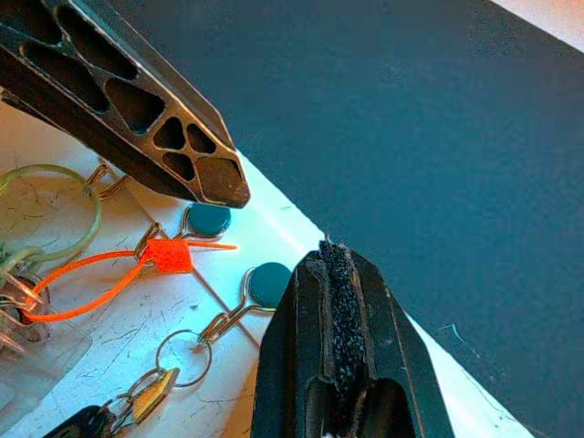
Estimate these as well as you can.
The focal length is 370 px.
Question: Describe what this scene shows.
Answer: Two dark gripper fingers reach over a scuffed white surface, next to a broad dark blue area. On the left are metal clips and rings with small items attached, including a bright orange loop with a tag and a pale green loop.

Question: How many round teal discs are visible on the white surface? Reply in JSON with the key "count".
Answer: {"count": 2}

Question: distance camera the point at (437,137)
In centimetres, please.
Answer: 23.5 cm

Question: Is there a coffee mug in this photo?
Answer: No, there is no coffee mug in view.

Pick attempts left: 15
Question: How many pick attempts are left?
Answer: There are 15 pick attempts left.

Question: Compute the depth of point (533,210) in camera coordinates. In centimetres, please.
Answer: 21.2 cm

